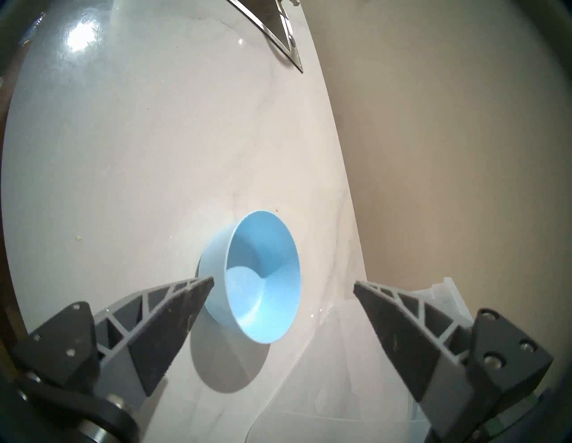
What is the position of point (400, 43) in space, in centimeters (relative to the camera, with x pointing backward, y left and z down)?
(-78.8, -49.7, -76.3)

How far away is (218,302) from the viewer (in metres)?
0.157

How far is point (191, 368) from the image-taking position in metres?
0.158

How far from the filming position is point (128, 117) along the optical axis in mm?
147

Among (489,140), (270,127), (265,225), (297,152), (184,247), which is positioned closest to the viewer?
(184,247)

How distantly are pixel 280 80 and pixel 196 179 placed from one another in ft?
1.119

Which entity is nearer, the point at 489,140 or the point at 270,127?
the point at 270,127

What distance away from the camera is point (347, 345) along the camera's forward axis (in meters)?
0.293

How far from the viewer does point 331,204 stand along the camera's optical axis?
0.572 metres

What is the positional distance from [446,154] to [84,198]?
1081 mm

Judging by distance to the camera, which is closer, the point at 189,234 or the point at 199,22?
the point at 189,234

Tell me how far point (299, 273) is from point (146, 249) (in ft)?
0.511

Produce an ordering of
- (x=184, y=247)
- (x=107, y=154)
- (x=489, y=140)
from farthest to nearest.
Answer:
(x=489, y=140)
(x=184, y=247)
(x=107, y=154)

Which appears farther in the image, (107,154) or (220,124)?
(220,124)

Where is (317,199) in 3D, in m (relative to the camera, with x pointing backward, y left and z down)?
(-0.489, -0.076, -0.047)

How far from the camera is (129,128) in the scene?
14.8 cm

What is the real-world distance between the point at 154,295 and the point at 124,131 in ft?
0.439

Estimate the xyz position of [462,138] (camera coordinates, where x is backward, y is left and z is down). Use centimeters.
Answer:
(-76.7, -71.7, -33.1)

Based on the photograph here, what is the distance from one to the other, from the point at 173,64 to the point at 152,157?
0.109 meters

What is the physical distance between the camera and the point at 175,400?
5.41 inches

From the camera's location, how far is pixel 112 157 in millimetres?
135

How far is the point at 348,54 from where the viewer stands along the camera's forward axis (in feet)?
2.951

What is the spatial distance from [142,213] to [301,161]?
343 mm
